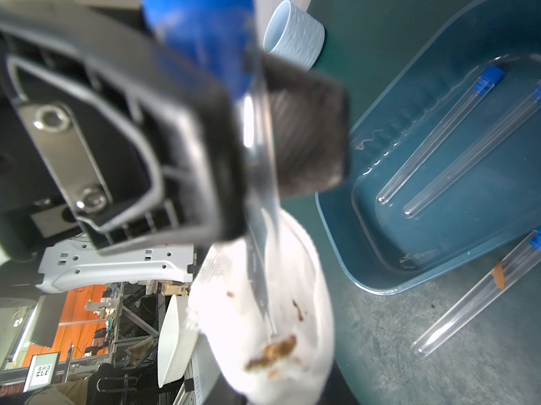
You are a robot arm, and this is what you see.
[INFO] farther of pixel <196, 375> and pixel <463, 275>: pixel <463, 275>
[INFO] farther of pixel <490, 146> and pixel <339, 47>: pixel <339, 47>
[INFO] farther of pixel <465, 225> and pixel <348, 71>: pixel <348, 71>
